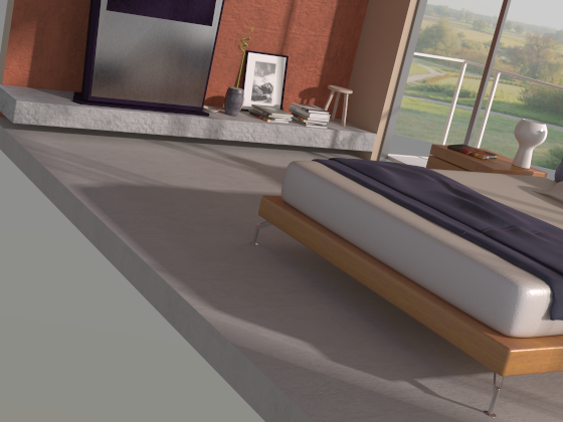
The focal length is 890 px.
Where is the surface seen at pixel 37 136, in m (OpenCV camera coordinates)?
(-1.89, -0.58, 6.76)

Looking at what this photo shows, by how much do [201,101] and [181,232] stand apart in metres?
2.48

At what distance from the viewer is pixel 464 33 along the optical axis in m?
24.7

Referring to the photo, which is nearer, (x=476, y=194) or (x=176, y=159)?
(x=476, y=194)

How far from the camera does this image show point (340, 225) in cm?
479

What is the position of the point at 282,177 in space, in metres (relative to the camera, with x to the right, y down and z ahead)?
(0.00, -0.27, 7.22)

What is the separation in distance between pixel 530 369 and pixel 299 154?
15.0 ft

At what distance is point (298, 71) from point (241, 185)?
2238 millimetres

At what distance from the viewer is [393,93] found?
28.0 feet

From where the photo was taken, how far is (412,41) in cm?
840

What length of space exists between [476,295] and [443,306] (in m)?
0.18

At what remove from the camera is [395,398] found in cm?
383

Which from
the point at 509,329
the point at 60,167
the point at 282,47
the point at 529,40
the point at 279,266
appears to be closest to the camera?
the point at 509,329

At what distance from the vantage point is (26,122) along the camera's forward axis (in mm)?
6641

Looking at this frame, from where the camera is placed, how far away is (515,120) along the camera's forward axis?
2510 cm

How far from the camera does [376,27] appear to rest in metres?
8.63

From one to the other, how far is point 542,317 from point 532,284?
0.16 m

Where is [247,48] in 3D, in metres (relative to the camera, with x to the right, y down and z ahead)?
(-0.31, -1.49, 8.16)

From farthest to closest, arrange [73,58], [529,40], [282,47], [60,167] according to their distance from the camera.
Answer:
[529,40], [282,47], [73,58], [60,167]

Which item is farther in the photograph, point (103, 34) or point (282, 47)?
point (282, 47)

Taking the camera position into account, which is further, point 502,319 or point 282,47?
point 282,47

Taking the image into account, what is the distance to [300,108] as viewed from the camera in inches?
324

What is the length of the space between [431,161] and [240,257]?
7.55ft
